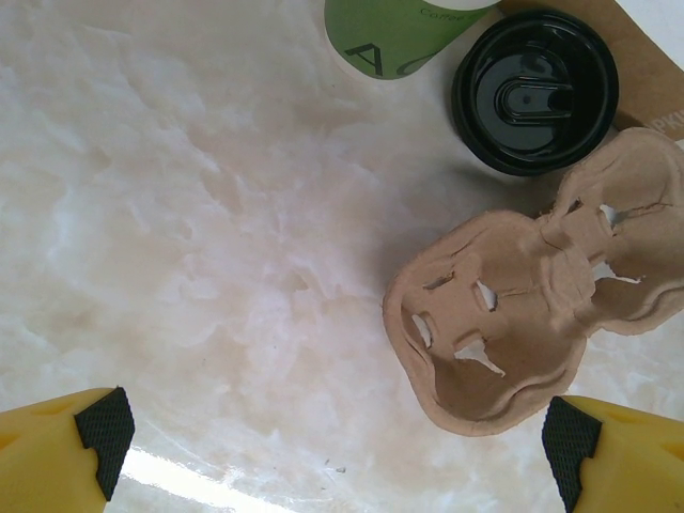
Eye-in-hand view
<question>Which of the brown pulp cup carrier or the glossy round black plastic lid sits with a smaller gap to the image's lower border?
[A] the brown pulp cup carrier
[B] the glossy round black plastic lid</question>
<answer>A</answer>
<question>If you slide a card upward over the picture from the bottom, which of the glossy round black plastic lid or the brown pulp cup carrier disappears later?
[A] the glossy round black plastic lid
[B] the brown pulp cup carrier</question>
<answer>A</answer>
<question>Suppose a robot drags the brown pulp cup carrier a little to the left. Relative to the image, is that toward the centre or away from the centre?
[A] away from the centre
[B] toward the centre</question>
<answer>B</answer>
